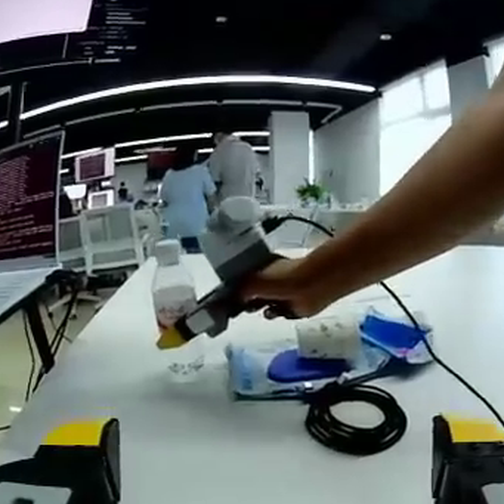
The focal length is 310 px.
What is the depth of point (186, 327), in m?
0.343
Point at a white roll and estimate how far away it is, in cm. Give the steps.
Position in the image: (327, 337)
Edge pixels: (297, 339), (359, 339)
Apparent span = 359 - 297 = 62 px
Real span ≈ 8.4 cm
Distance = focal length * real span / apparent span = 310 * 8.4 / 62 = 42.0 cm
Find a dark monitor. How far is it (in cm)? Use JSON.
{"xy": [5, 201], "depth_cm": 42.0}
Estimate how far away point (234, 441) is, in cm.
30.5
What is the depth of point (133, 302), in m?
0.717
